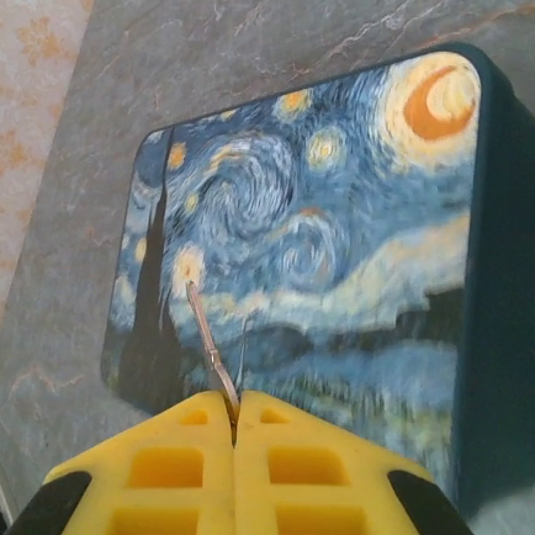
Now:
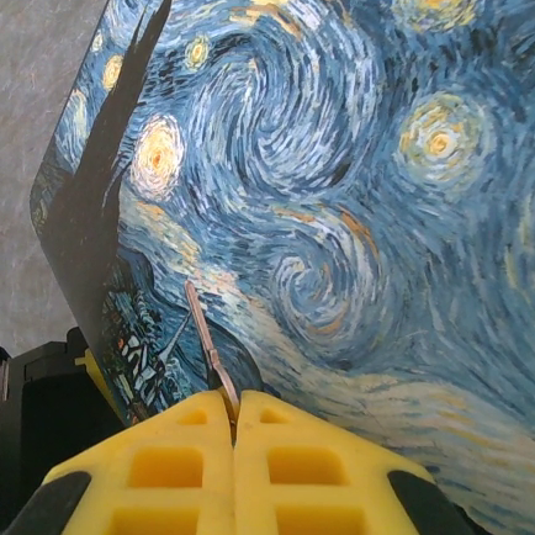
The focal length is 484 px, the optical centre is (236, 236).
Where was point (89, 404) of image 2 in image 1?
hidden
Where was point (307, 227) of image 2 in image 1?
moved
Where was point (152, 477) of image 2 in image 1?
on the gripper
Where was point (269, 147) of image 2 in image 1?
moved
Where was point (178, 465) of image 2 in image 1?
on the gripper
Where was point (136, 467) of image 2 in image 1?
on the gripper
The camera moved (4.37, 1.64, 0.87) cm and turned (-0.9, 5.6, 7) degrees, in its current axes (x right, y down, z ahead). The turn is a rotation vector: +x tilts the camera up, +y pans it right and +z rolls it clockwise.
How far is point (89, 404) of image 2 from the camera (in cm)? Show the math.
Same point in image 1: hidden, so can't triangulate
Depth ≈ 17.7 cm
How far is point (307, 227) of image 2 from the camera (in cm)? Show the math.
Same point in image 1: it moved, so can't triangulate
Depth ≈ 9.2 cm
